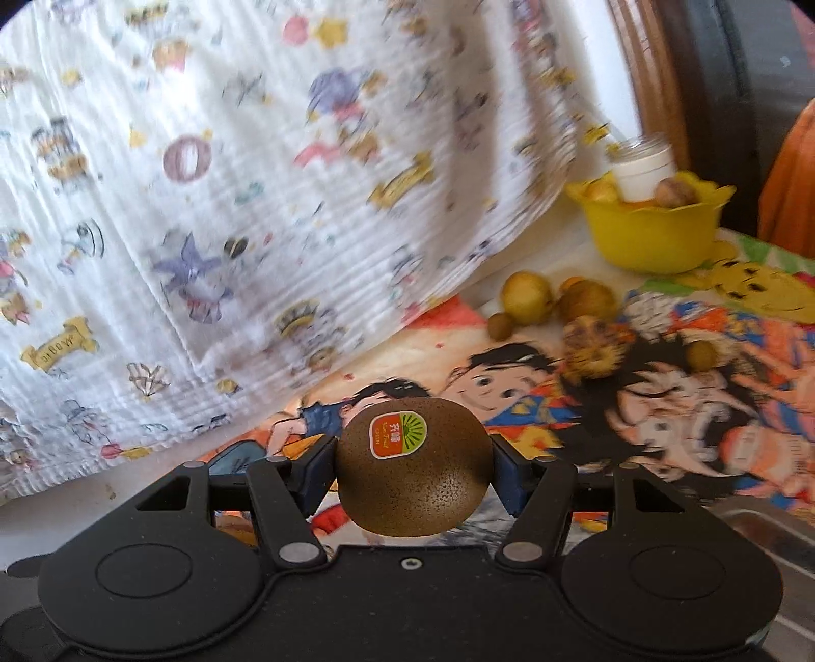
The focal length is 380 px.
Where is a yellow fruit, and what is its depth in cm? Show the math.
Position in the image: (527, 297)
Edge pixels: (520, 271), (534, 324)
Span in the image = √((534 - 520)² + (324 - 271)²) = 55 px
Physical span ≈ 5.4 cm
Distance from the camera = focal length × physical span / span in the image = 380 × 5.4 / 55 = 37.3 cm
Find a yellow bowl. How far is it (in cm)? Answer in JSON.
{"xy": [649, 240], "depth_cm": 34.1}
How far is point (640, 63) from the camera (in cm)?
35.2
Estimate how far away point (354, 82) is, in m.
0.242
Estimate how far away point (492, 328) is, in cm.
36.5
